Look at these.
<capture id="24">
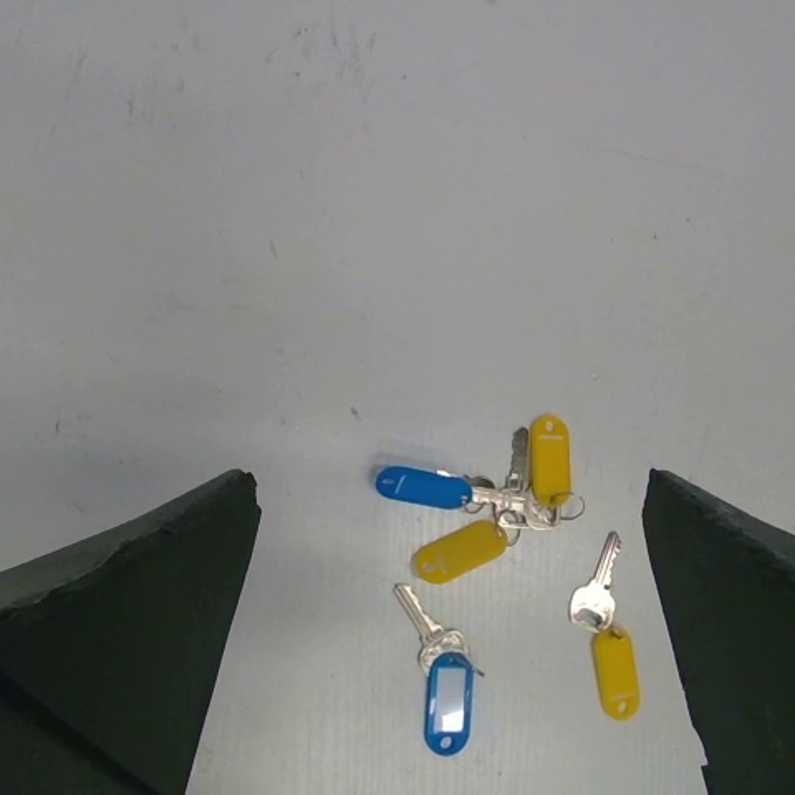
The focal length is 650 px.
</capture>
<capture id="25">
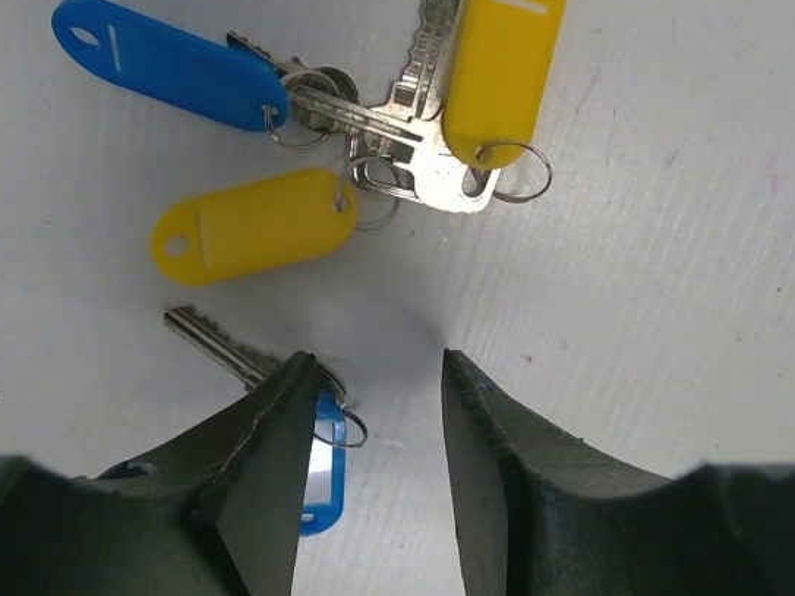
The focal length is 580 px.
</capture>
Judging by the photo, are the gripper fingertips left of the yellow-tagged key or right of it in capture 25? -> Right.
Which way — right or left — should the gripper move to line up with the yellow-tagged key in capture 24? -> Right.
